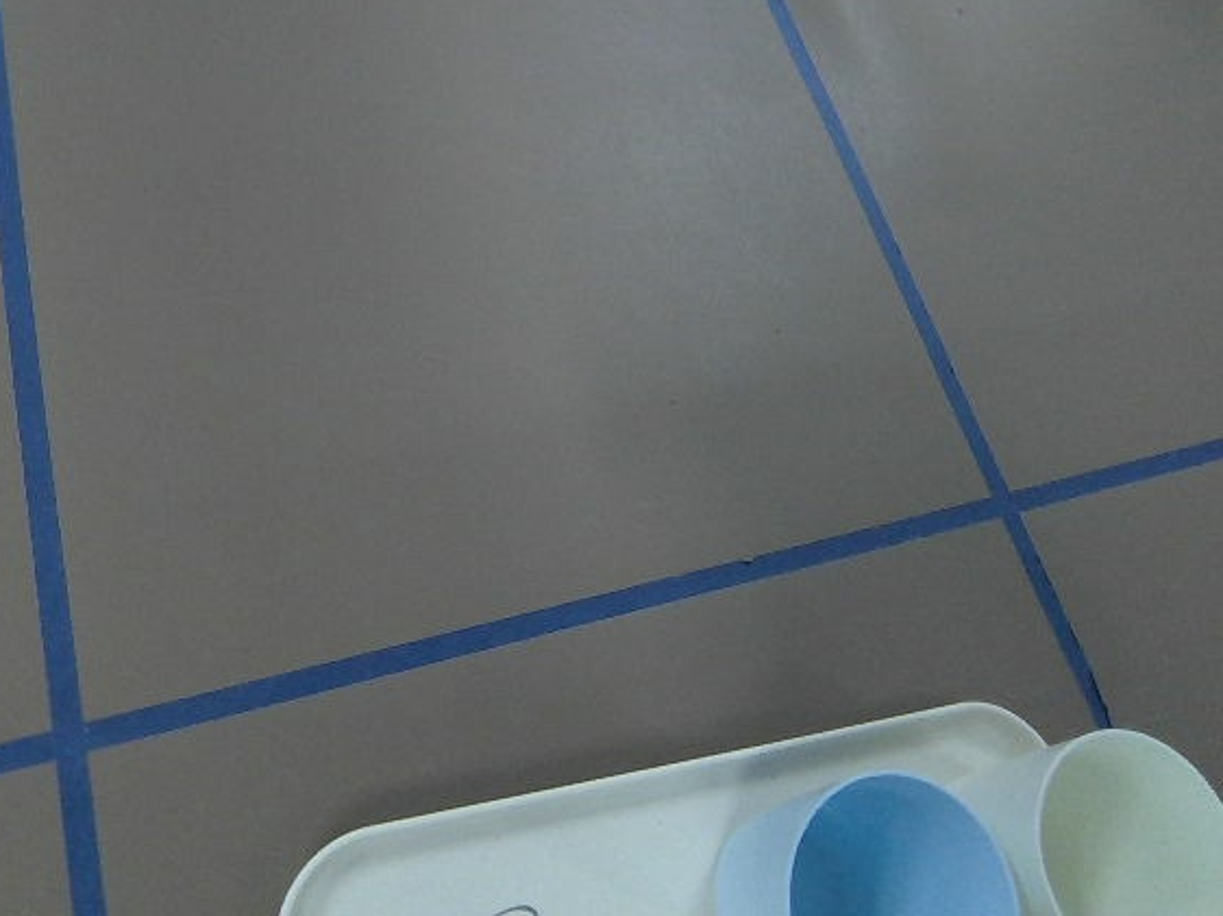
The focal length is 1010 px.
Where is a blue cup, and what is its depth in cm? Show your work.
Pixel: (882, 845)
Endpoints: (727, 844), (995, 844)
Apparent size = 995 - 727 = 268 px
Physical size ≈ 8.8 cm
Depth = focal length · physical size / apparent size = 1010 · 8.8 / 268 = 33.2 cm
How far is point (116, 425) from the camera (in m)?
0.39
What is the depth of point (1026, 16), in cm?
60.4
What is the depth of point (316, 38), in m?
0.49
